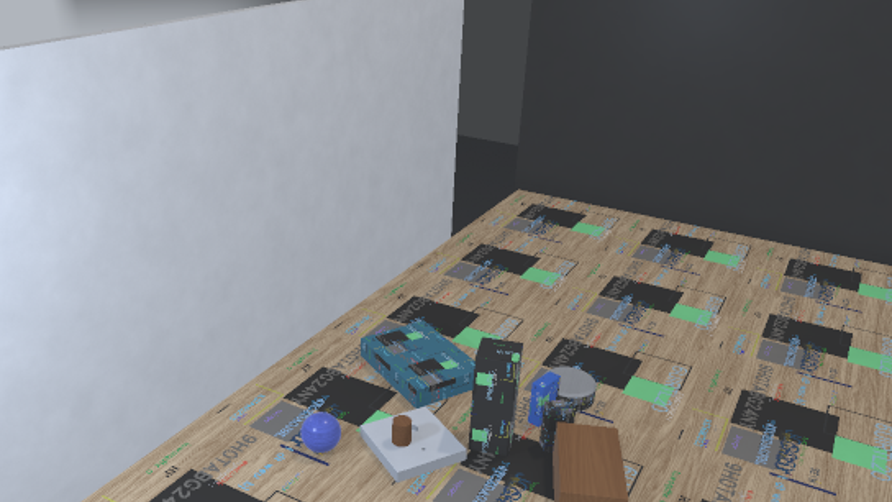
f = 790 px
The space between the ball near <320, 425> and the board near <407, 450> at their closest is 35 millimeters.
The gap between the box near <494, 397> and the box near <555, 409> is 39 millimeters.
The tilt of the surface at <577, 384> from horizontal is 1°.
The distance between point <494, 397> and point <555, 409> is 90 millimeters.
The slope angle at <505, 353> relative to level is 2°.
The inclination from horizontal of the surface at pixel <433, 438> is 0°.
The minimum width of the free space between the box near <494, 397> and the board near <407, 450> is 15 millimeters.
